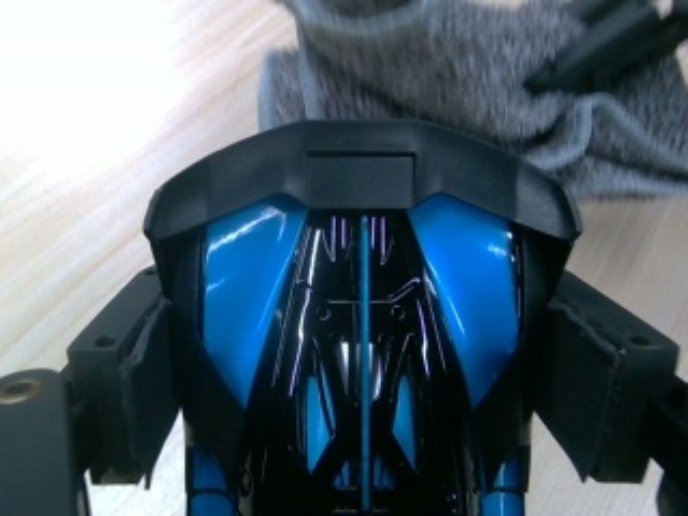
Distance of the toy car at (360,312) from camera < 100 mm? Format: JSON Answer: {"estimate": true}
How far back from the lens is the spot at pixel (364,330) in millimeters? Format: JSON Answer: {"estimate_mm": 76}
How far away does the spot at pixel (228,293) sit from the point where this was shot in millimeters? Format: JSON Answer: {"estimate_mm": 73}
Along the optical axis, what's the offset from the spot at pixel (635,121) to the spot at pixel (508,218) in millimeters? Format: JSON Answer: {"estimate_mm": -82}
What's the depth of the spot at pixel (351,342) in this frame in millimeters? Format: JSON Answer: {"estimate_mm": 76}
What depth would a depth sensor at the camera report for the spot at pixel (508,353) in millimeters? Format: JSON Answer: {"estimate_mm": 77}
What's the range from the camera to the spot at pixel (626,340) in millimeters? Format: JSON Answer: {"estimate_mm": 66}
